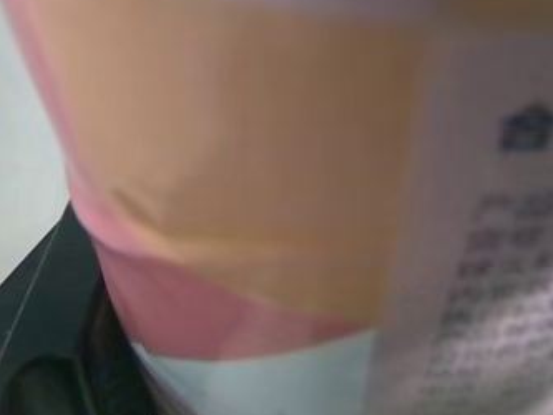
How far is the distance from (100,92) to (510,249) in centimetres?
3.5

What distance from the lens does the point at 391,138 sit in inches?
1.79

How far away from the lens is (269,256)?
0.055 metres

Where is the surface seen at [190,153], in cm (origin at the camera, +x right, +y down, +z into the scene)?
(-0.7, -0.4, 5.1)

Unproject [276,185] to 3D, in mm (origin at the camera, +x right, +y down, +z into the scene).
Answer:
(0, -2, 50)

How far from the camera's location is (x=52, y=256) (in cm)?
6.7

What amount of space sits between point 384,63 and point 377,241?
0.016 meters

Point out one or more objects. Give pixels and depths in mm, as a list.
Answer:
- tube [391,102]: 43 mm

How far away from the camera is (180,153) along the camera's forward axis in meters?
0.052

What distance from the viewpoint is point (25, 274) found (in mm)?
66

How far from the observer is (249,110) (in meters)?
0.045

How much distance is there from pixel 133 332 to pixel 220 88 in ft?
0.097

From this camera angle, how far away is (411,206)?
49 millimetres

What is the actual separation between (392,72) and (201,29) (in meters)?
0.013

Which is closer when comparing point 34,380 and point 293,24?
point 293,24

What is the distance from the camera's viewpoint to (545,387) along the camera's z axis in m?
0.059
